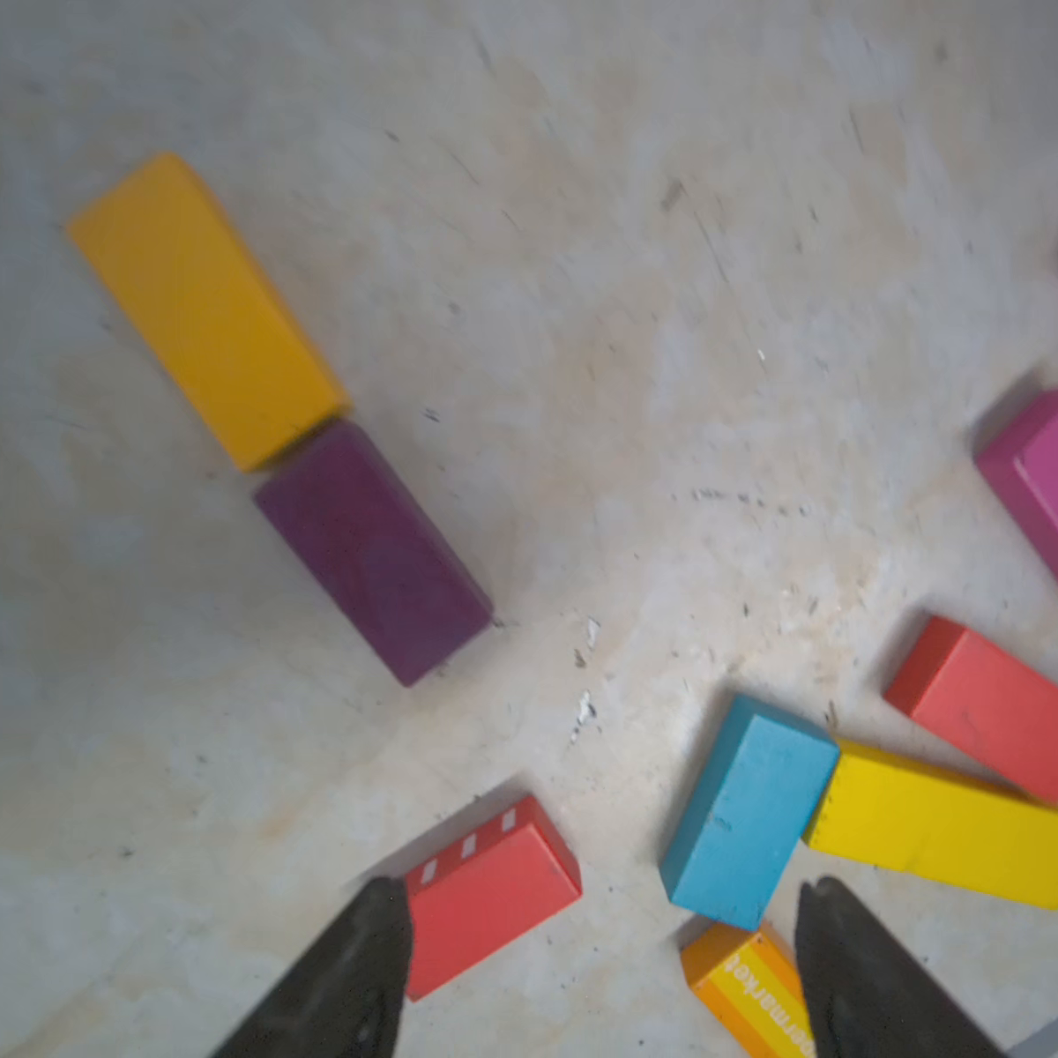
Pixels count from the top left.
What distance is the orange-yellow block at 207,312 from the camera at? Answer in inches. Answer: About 5 inches from the camera.
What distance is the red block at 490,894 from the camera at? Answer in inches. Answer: About 6 inches from the camera.
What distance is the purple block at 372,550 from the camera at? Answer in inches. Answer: About 6 inches from the camera.
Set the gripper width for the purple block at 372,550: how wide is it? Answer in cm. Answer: About 3 centimetres across.
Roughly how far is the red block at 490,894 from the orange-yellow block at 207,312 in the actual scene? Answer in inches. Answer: I'd say 6 inches.
